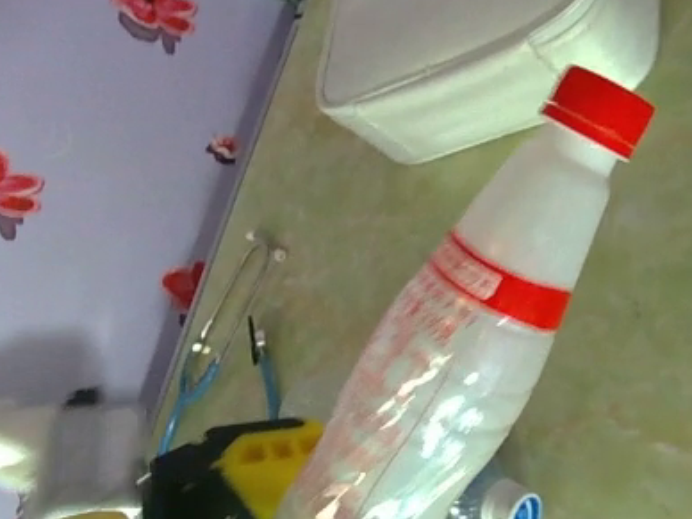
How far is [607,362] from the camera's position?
408mm

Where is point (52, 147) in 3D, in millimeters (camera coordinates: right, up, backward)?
(-306, 118, -760)

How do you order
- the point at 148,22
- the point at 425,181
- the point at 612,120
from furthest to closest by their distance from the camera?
the point at 148,22 > the point at 425,181 > the point at 612,120

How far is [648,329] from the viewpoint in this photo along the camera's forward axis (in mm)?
396

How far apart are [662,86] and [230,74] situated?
22.57 inches

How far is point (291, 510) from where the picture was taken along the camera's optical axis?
0.246 meters

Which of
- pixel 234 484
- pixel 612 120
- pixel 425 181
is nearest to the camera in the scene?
pixel 612 120

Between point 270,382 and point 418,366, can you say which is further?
point 270,382

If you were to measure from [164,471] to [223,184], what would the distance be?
2.142ft

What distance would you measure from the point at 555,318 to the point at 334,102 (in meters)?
0.379

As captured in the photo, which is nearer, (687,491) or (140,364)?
(687,491)

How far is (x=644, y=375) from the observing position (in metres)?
0.388

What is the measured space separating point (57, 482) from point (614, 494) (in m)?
0.303

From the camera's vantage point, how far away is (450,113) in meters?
0.512

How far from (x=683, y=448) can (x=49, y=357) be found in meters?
0.647

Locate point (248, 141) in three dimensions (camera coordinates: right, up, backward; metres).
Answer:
(-0.122, 0.150, -0.907)

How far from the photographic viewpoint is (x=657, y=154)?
0.432m

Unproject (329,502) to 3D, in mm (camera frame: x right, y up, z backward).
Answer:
(-5, -82, -235)

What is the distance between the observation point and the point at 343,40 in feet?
1.881

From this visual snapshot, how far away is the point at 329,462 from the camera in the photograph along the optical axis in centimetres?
23.6

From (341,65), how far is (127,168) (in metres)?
0.351

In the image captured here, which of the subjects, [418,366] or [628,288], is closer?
[418,366]

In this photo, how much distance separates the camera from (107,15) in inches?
30.87
